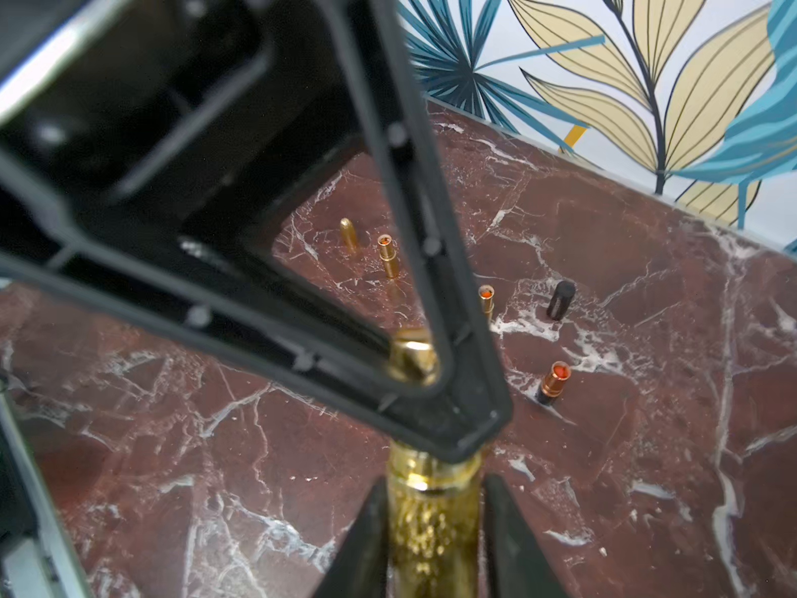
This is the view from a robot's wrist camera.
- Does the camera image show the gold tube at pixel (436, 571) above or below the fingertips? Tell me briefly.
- In the camera image, the gold tube at pixel (436, 571) is below the fingertips.
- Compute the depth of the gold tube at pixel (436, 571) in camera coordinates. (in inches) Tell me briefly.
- The gold tube at pixel (436, 571) lies at roughly 2.8 in from the camera.
